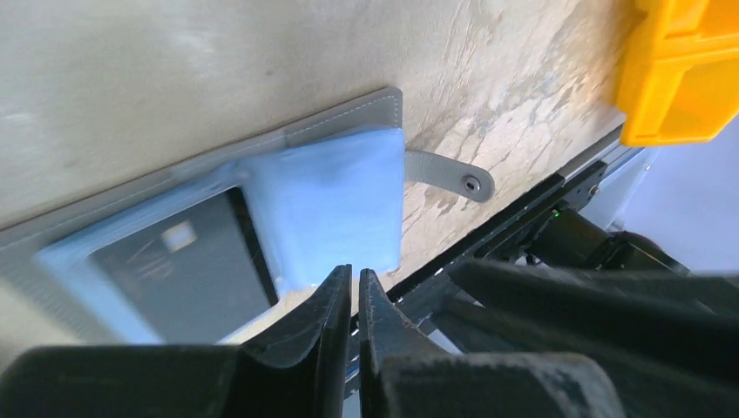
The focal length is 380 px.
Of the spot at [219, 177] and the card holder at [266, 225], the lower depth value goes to the spot at [219, 177].
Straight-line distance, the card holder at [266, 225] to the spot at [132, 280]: 53mm.
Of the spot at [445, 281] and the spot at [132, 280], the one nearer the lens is the spot at [132, 280].
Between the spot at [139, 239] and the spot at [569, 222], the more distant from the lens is the spot at [569, 222].
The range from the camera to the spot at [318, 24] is 134mm.
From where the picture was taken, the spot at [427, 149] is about 219mm away.
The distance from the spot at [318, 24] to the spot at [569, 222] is 335mm.
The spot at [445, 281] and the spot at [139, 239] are 275mm apart.
